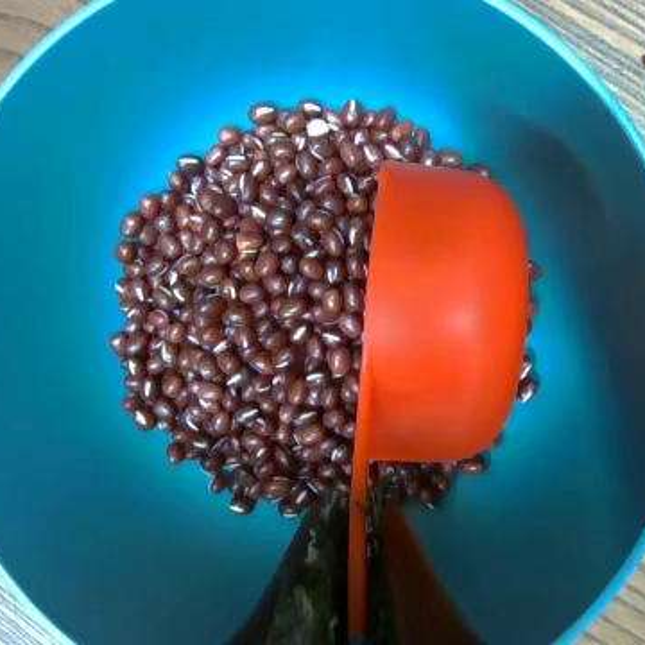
> What's the offset between my fingertips and the orange scoop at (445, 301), per axis of my own frame?
(A) right 1 centimeter, up 3 centimeters, forward 2 centimeters
(B) right 1 centimeter, down 3 centimeters, forward 2 centimeters
A
> What's the offset between my fingertips and the bowl at (122, 554), per axis of my own frame?
(A) right 7 centimeters, down 5 centimeters, forward 4 centimeters
(B) left 7 centimeters, up 5 centimeters, forward 4 centimeters
(C) left 7 centimeters, down 5 centimeters, forward 4 centimeters
(D) right 7 centimeters, up 5 centimeters, forward 4 centimeters
C
